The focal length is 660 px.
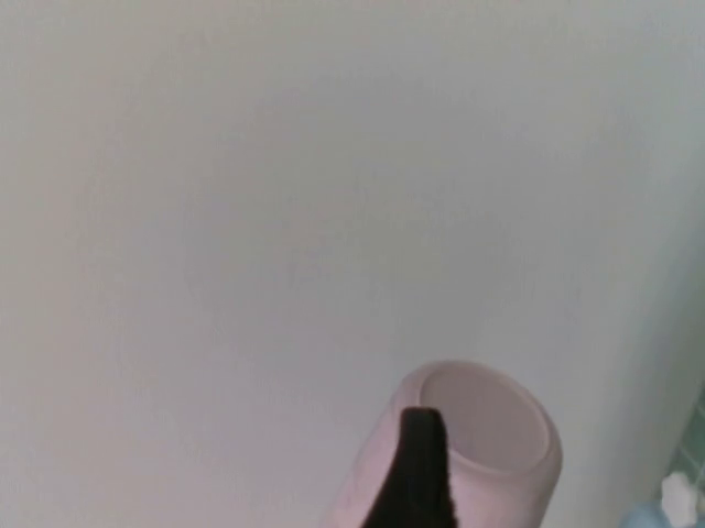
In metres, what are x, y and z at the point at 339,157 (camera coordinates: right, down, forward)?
(-0.003, -0.071, 0.402)

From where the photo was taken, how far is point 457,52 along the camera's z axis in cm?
40.0

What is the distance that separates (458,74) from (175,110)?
0.553ft

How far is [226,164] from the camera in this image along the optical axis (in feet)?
1.281

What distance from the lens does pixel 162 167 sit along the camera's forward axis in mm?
385

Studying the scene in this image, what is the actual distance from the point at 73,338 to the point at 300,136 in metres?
0.183

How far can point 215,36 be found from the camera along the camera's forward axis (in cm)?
37.1

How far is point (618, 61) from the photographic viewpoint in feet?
1.390

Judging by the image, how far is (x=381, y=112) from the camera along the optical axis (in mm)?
400

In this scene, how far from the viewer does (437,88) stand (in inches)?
15.87

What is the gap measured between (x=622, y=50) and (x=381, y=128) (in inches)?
6.40

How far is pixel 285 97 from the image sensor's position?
386 mm

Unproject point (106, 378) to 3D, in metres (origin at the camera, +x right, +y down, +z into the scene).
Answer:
(-0.147, 0.065, 0.415)

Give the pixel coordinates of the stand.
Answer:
[676,495]

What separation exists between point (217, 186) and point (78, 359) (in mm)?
136
